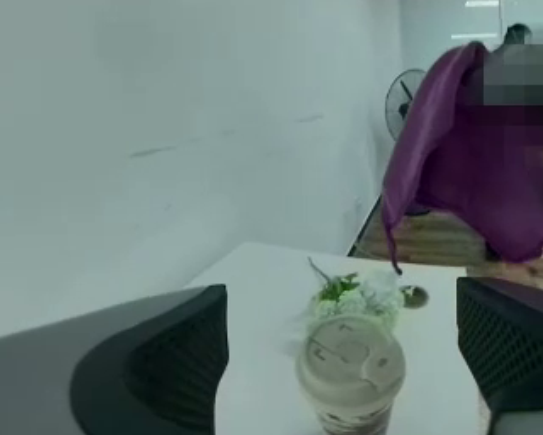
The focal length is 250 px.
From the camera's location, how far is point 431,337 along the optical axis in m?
0.364

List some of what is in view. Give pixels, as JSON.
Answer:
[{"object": "cup", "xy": [353, 384]}]

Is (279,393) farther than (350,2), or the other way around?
(350,2)

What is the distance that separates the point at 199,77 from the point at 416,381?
783mm

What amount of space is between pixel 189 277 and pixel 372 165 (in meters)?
2.072

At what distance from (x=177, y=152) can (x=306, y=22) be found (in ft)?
3.046

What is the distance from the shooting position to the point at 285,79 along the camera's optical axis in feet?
3.109

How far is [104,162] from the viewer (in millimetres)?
474

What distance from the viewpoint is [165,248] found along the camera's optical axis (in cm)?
62.2

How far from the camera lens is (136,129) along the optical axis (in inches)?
20.37

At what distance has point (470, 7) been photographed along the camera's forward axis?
1.482 metres

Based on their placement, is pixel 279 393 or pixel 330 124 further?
pixel 330 124

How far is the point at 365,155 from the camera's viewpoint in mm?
2053

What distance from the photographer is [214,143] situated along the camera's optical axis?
70.9cm

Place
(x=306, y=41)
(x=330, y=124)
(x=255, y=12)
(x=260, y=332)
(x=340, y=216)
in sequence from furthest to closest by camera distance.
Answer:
(x=340, y=216) > (x=330, y=124) > (x=306, y=41) > (x=255, y=12) > (x=260, y=332)

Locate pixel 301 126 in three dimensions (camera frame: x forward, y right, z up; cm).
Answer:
(109.7, 12.4, 40.7)

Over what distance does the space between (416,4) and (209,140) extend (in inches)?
108.69

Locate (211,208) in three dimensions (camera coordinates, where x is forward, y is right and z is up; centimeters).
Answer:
(73.2, -16.8, 2.4)
